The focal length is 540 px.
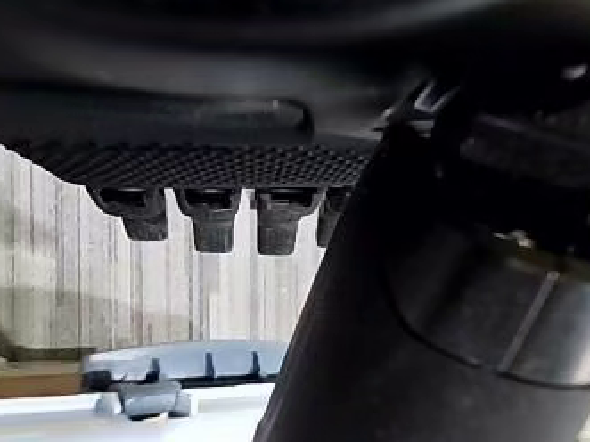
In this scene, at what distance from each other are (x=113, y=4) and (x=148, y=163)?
0.037 metres

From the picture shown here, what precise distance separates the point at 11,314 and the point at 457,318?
0.694 metres

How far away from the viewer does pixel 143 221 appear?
13.5 cm

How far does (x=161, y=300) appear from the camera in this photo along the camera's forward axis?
0.793 metres

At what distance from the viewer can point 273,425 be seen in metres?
0.074

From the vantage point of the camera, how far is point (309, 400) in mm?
67

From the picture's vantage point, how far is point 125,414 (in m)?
0.177

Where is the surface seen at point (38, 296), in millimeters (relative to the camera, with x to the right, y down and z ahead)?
(-326, 96, 661)

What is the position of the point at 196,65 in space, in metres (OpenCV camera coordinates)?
(-0.009, -0.015, 0.053)

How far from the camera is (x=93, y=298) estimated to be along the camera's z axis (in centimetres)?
71.5

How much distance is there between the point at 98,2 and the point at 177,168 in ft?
0.126

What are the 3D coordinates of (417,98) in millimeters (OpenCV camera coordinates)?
(12, -12, 58)

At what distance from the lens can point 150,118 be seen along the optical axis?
61 mm

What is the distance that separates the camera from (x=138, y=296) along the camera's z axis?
765 millimetres

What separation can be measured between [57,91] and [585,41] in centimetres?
5.0

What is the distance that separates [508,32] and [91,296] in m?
0.735

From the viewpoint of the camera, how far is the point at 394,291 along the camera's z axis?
0.058m
